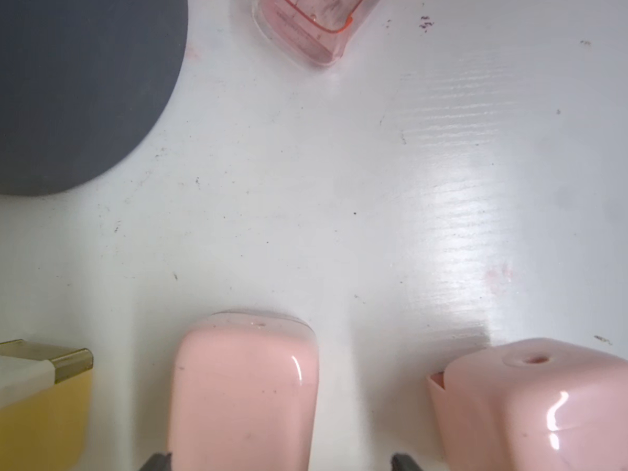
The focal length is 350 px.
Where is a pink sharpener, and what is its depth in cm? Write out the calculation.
Position in the image: (246, 363)
Opposite edges: (170, 425), (310, 439)
Apparent span = sqrt((310 - 170)^2 + (439 - 425)^2) = 141 px
Physical span ≈ 4.9 cm
Depth = focal length * physical span / apparent span = 350 * 4.9 / 141 = 12.2 cm
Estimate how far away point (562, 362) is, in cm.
12.6
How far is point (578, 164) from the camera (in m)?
0.191
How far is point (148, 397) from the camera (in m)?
0.200
